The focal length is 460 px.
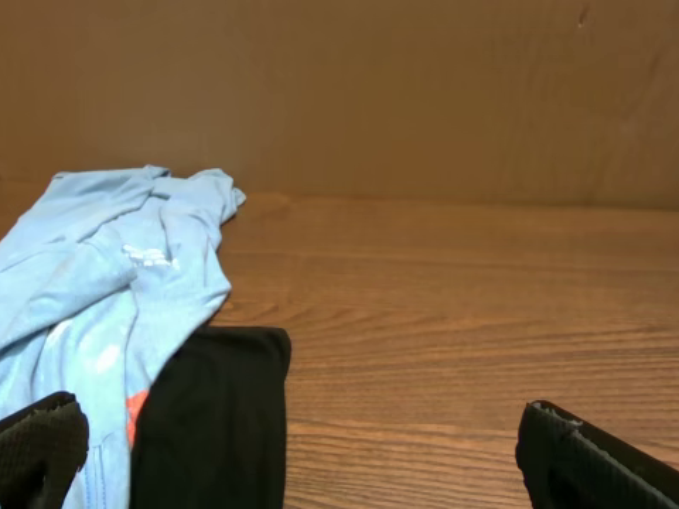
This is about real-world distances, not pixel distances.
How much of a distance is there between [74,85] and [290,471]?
1.690 ft

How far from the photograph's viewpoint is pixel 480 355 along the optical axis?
1.187 feet

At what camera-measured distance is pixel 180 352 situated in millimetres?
318

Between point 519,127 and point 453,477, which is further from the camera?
point 519,127

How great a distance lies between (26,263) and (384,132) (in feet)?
1.35

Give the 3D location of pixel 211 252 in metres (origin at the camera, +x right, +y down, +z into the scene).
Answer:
(-0.125, -0.002, 0.438)

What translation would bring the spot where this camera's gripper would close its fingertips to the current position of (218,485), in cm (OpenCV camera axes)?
(-5.7, 9.1, 14.7)

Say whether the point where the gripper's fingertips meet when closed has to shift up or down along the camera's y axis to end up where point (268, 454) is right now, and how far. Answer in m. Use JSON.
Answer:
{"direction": "down", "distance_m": 0.083}

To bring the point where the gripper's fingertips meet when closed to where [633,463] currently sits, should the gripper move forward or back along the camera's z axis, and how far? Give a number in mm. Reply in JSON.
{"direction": "back", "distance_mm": 24}

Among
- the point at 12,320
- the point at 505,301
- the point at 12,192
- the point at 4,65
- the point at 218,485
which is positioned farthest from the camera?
the point at 12,192

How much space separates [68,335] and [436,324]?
0.28m

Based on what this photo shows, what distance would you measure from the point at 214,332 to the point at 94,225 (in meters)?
0.20

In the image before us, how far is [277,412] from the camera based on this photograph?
11.50 inches

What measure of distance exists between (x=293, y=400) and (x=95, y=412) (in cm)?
12.3

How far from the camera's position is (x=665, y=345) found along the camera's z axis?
0.39m

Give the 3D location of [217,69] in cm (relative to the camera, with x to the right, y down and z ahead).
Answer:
(-14.3, -21.4, 52.3)

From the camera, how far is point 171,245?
0.42m

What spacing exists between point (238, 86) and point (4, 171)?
1.172 feet

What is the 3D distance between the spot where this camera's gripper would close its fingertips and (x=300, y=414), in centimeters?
21.7

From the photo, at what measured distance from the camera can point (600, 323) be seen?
40.8 centimetres

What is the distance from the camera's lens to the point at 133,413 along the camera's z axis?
0.869ft

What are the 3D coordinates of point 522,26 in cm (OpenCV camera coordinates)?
(19.4, -24.4, 50.4)

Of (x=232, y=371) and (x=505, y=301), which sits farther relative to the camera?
(x=505, y=301)

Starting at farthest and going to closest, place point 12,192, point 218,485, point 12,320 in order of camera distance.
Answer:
point 12,192, point 12,320, point 218,485

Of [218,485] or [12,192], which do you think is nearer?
[218,485]

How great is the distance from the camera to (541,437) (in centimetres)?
9.1

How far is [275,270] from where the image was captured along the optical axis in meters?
0.45
